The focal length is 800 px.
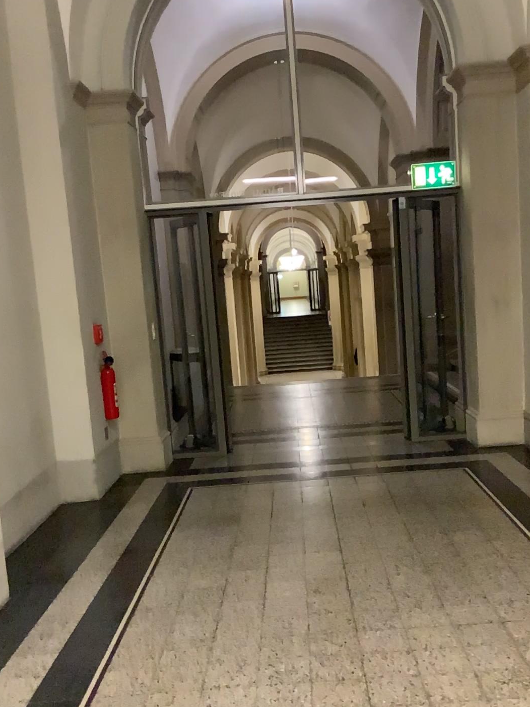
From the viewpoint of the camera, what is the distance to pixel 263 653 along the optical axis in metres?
3.16

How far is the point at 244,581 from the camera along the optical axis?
3943mm

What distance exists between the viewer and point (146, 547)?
458cm

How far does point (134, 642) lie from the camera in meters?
3.35

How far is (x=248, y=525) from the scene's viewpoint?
4851 millimetres

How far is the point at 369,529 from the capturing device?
4.62 m

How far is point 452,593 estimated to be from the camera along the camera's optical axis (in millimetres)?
3591

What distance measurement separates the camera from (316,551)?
4.31 m

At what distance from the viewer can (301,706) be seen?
2.75 meters

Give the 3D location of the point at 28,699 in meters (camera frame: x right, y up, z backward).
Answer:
(-0.87, -1.27, -2.96)
